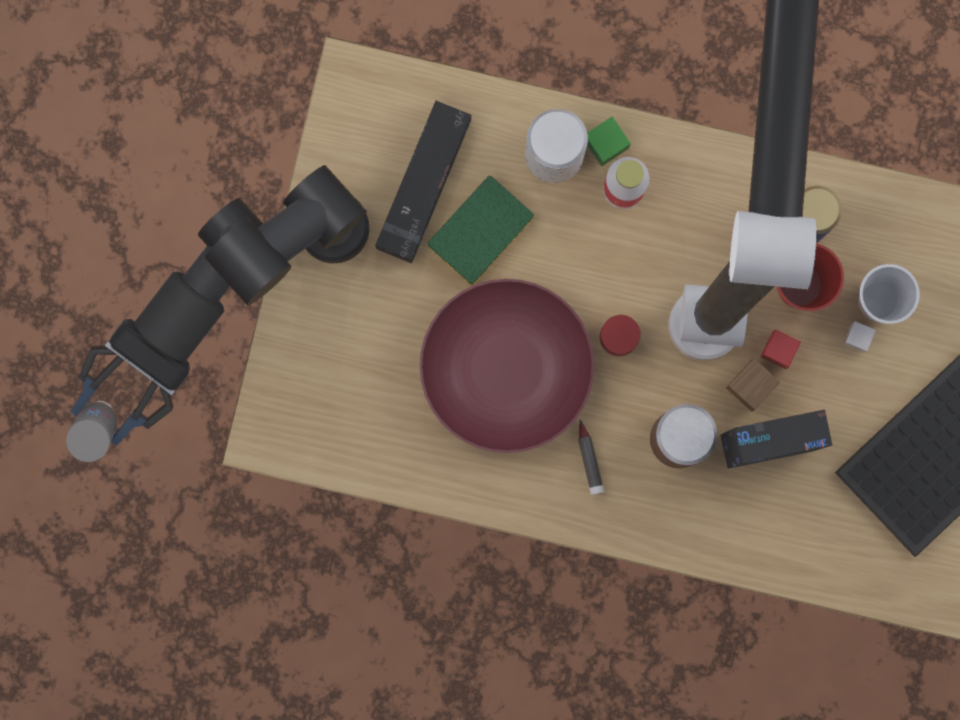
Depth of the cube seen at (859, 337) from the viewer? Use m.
3.03 meters
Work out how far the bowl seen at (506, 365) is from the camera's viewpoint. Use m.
3.05 meters
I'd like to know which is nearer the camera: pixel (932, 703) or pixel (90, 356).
pixel (90, 356)
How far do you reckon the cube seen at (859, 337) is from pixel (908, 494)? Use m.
0.18 meters
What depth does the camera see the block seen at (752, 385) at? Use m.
3.01 meters
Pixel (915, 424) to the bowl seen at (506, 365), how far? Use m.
0.46 meters
